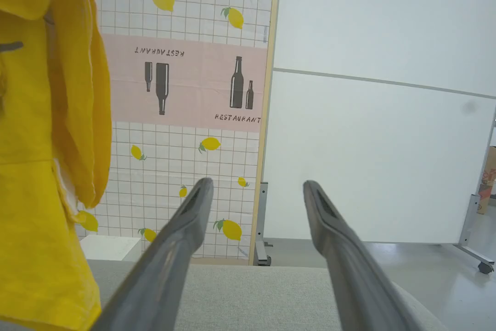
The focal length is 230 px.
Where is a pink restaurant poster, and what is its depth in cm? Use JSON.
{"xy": [186, 87], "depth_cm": 81.8}
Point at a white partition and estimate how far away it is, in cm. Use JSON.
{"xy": [382, 151], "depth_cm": 107.8}
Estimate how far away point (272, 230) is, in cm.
113.2
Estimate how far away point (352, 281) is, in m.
0.063
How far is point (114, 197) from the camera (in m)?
0.886
